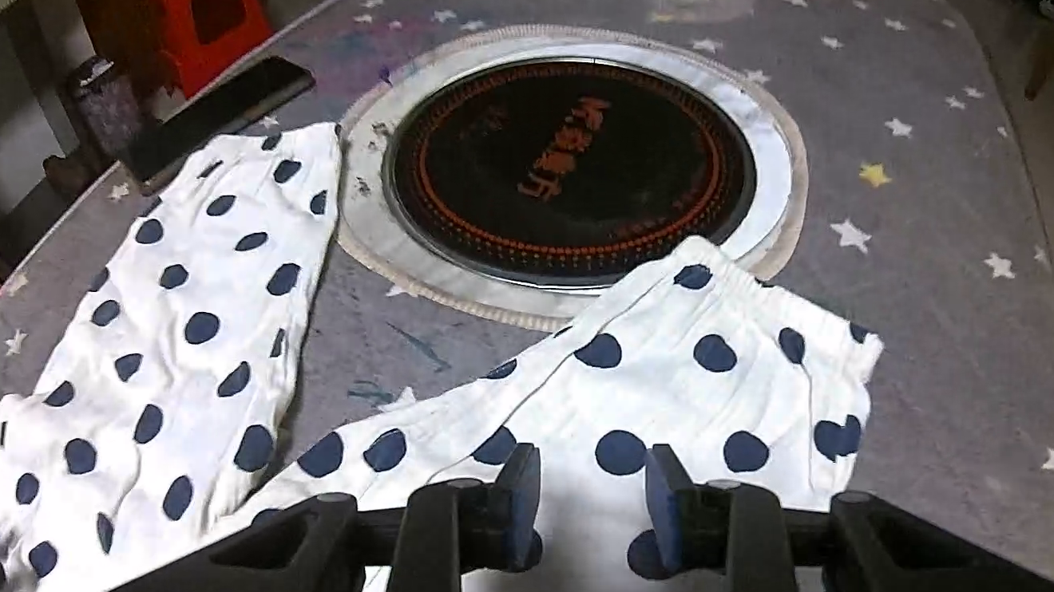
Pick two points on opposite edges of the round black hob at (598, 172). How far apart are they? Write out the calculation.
Actual size ≈ 23.1 cm
Edge pixels: (386, 172), (754, 172)
Size in the image = 754 - 386 = 368 px
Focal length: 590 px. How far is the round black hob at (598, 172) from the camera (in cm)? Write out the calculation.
Distance = focal length * actual size / size in the image = 590 * 23.1 / 368 = 37.0 cm
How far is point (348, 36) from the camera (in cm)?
46.0
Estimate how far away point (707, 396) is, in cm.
24.6
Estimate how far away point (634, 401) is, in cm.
24.4
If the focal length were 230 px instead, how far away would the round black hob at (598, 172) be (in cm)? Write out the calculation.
Distance = focal length * actual size / size in the image = 230 * 23.1 / 368 = 14.4 cm
